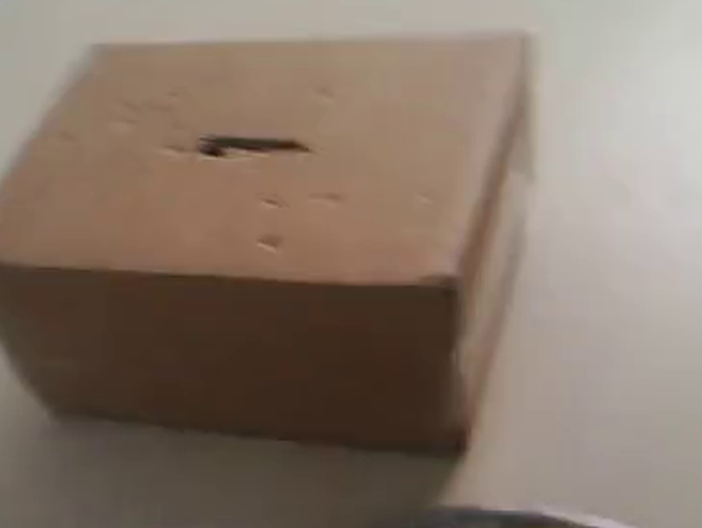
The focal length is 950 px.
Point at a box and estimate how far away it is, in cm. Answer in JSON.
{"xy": [245, 237], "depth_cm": 32.3}
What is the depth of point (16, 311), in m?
0.361
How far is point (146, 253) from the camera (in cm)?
33.1
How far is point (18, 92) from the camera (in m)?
0.607
